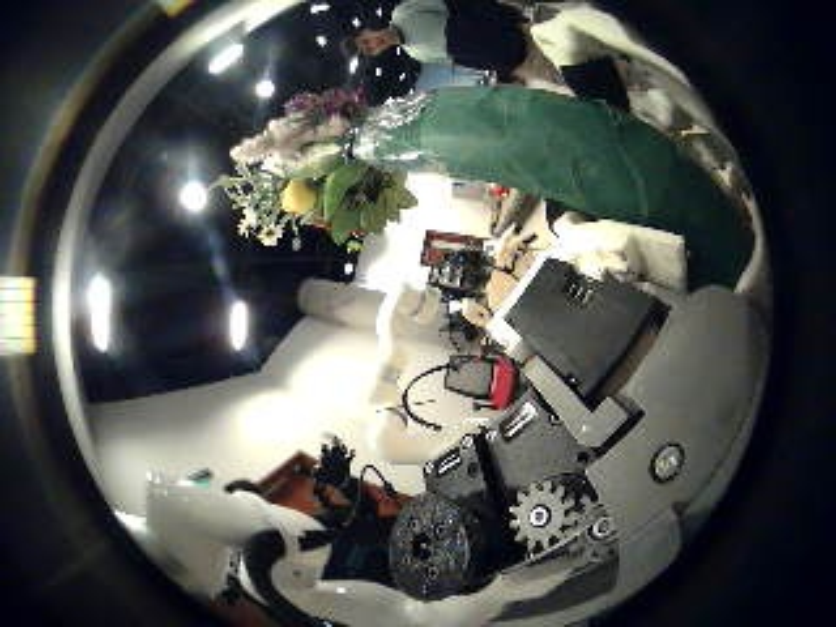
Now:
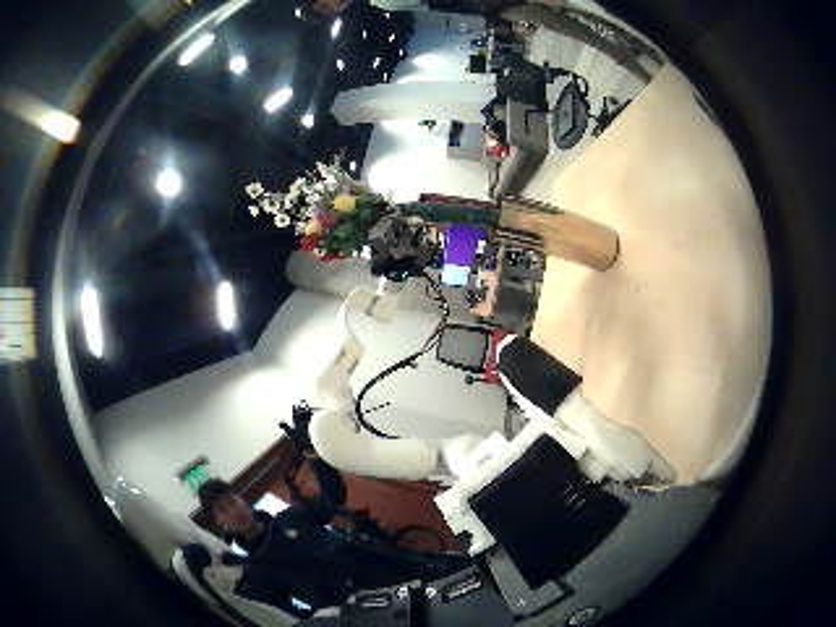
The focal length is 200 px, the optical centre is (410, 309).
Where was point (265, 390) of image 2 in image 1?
[269, 411]
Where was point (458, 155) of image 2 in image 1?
[462, 194]
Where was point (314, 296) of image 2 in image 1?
[323, 324]
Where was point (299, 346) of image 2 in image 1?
[305, 370]
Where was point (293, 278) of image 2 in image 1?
[304, 305]
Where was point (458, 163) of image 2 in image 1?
[462, 202]
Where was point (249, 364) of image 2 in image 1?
[254, 385]
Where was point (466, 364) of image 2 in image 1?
[473, 392]
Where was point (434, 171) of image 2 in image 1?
[440, 210]
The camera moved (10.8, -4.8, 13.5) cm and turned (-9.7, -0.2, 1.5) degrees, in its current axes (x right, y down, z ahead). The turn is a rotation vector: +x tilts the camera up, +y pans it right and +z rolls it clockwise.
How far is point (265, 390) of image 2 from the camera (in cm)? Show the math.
In image 1: (269, 411)
Lens distortion: too large to triangulate
Depth by eye ≈ 180.6 cm
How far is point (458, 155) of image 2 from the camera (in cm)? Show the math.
In image 1: (462, 194)
Lens distortion: too large to triangulate
Depth by eye ≈ 361.2 cm
